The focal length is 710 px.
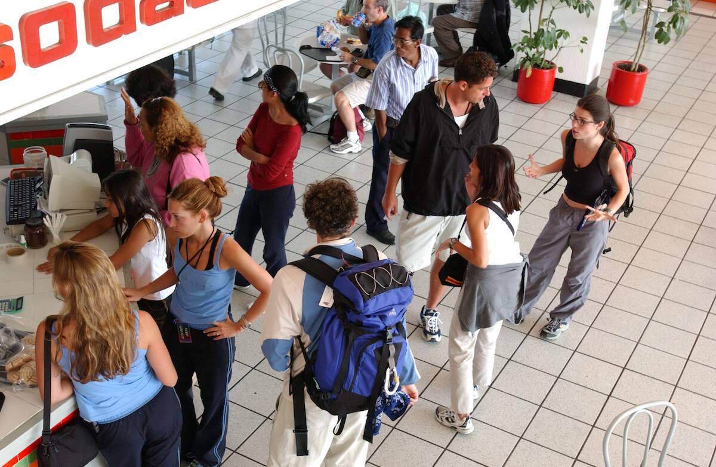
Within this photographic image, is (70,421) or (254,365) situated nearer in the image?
(70,421)

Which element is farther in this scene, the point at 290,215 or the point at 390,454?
the point at 290,215

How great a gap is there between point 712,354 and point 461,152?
2087 millimetres

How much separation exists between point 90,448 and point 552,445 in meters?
2.33

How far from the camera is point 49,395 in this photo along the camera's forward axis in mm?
2457

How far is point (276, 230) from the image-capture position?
4336 mm

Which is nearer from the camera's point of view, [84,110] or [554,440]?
[554,440]

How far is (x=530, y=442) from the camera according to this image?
376 centimetres

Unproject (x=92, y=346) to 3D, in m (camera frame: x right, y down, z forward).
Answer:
(-0.89, 0.38, 2.37)

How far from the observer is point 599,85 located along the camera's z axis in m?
8.47

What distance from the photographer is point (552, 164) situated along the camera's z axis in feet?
14.3

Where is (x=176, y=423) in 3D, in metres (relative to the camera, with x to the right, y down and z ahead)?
(-0.73, 0.76, 2.84)

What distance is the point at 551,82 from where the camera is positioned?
7.80 m

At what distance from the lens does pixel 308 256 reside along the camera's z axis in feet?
8.73

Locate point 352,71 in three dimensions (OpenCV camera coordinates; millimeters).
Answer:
(-49, -1550, 6762)

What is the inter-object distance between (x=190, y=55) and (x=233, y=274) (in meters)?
5.28

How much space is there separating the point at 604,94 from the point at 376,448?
5983mm

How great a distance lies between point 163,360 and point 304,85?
4647 millimetres

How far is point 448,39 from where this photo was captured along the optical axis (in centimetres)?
841

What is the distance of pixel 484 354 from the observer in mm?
3711

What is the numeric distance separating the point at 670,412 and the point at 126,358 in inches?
122

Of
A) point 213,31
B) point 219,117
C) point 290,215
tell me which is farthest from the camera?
point 219,117

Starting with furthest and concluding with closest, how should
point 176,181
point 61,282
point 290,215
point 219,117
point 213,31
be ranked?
point 219,117
point 290,215
point 176,181
point 213,31
point 61,282
